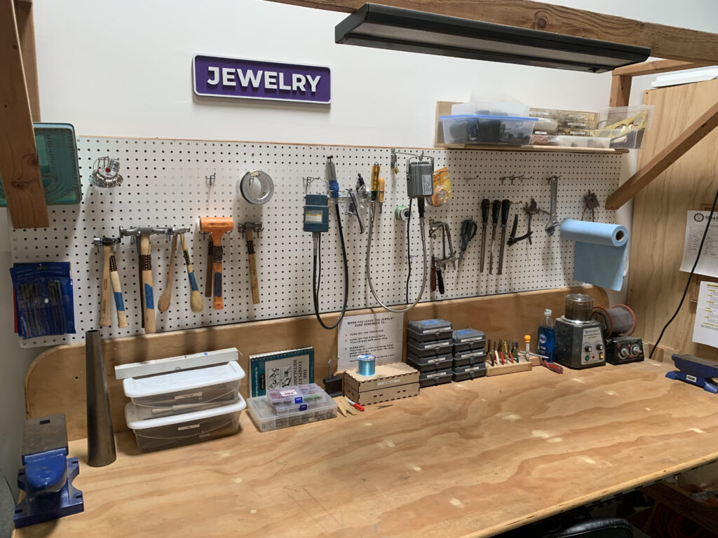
Looking at the stacked plastic container seen at (184, 405) and the blue object on bench seen at (48, 473), what sits nearer the lens is the blue object on bench.
Looking at the surface at (686, 230) and the hammer with wooden handle seen at (146, 269), what sits nearer the lens is the hammer with wooden handle seen at (146, 269).
Looking at the white lidded container seen at (184, 389) and the surface at (395, 72), what sits nearer the lens is the white lidded container seen at (184, 389).
The real-world distance between the blue object on bench seen at (48, 473) and the hammer with wooden handle seen at (146, 269) is approximately sixty-one centimetres.
